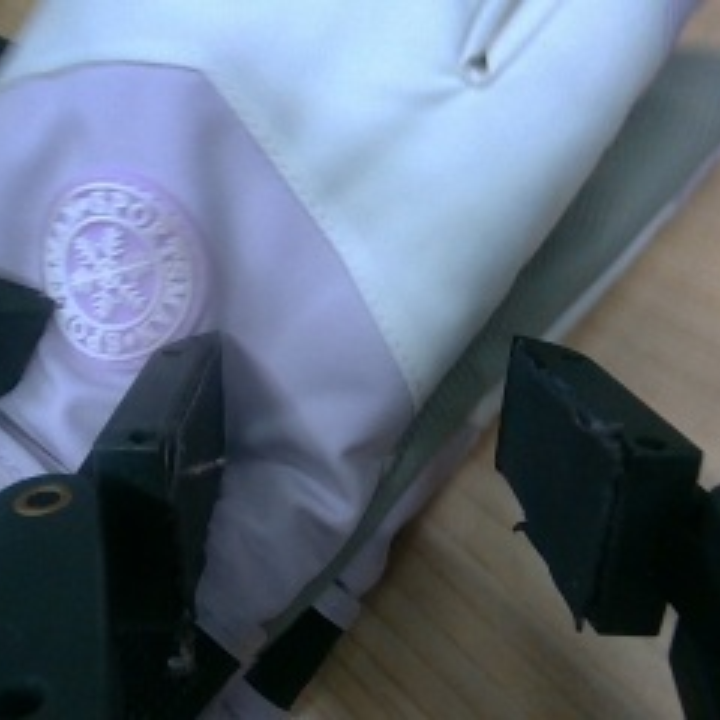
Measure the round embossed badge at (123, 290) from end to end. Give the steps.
True size ≈ 2.6 cm
Opposite edges: (123, 178), (123, 358)
Size in the image = 358 - 178 = 180 px
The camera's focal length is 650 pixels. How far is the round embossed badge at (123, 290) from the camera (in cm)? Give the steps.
Distance from the camera = focal length × true size / size in the image = 650 × 2.6 / 180 = 9.4 cm
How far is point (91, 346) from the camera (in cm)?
10.0
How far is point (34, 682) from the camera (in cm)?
4.5
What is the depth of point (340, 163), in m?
0.104
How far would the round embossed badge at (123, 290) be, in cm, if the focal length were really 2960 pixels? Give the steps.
Distance from the camera = focal length × true size / size in the image = 2960 × 2.6 / 180 = 42.8 cm
